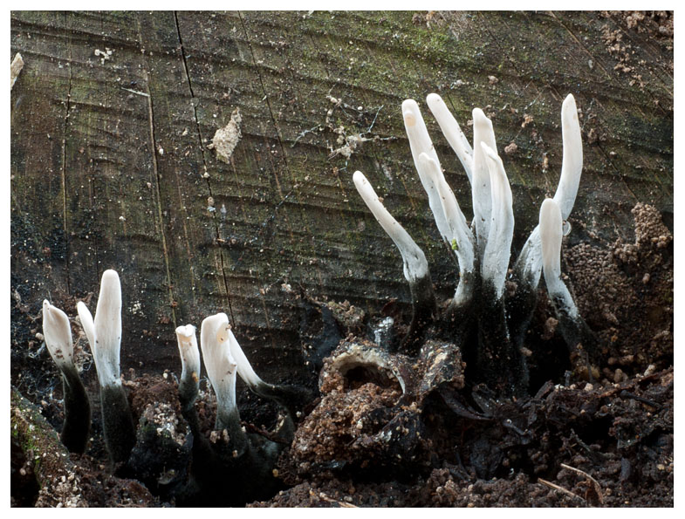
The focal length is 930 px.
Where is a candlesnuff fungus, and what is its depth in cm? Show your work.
Pixel: (484, 248)
Edges: (437, 96), (510, 394)
Apparent size = sqrt((510 - 437)**2 + (394 - 96)**2) = 307 px
Actual size ~ 4.8 cm
Distance from the camera = focal length * actual size / apparent size = 930 * 4.8 / 307 = 14.5 cm
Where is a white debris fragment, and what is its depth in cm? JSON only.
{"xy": [228, 137], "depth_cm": 15.8}
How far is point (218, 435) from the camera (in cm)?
13.9
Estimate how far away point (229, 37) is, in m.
0.162
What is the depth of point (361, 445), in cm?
13.1
